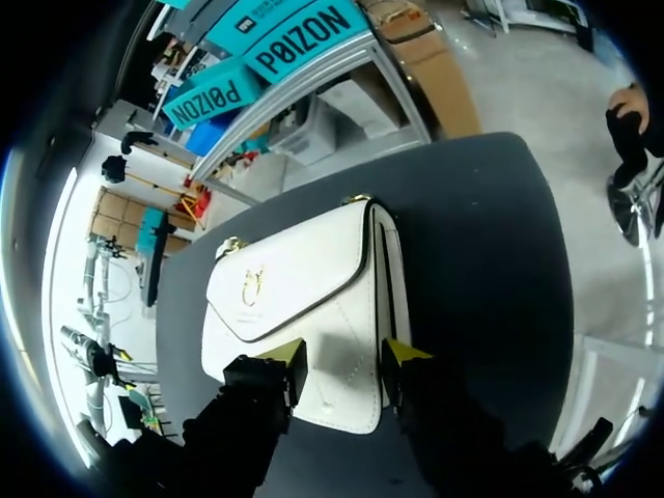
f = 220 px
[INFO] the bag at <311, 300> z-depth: 12 centimeters
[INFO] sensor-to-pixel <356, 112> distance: 89 centimeters
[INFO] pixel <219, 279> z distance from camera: 19 centimeters
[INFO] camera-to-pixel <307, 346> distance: 11 centimeters
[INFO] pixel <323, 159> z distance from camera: 121 centimeters
